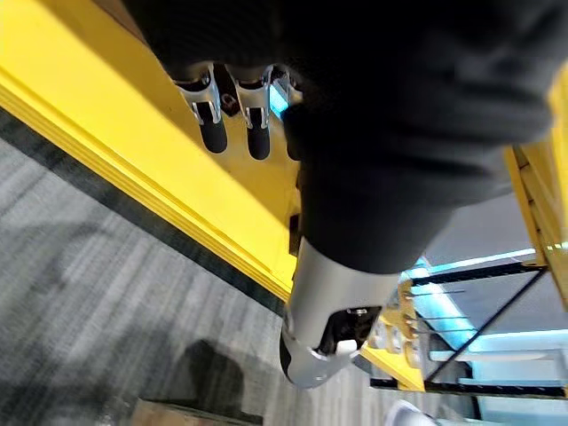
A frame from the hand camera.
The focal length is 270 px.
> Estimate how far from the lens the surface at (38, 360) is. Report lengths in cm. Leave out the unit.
41.1
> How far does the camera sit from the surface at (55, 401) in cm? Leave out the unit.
41.4
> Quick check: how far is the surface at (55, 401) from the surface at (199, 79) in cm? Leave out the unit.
56.5
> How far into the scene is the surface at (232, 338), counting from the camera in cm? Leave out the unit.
66.8
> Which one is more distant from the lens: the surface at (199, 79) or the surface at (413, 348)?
surface at (413, 348)
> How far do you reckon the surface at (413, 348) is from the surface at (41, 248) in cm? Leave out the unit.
95.4
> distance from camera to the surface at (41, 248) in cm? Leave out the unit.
44.5
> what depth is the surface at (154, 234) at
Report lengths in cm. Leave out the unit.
58.9
